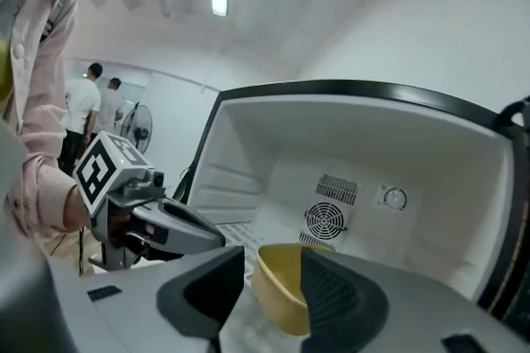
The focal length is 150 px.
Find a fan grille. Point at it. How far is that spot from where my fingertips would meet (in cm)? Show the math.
Where the fingertips would meet: at (265, 246), depth ≈ 10.7 cm
Fan grille: at (325, 219), depth ≈ 30.1 cm
Forward = object depth - fingertip depth = 30.1 - 10.7 = 19.4 cm
Right of the fingertips ≈ 11.6 cm
Down from the fingertips ≈ 3.8 cm
Distance = sqrt(forward^2 + right^2 + down^2) = sqrt(19.4^2 + 11.6^2 + 3.8^2) = 22.9 cm
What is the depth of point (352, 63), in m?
0.925
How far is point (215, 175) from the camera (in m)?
0.268
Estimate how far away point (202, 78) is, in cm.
200.6
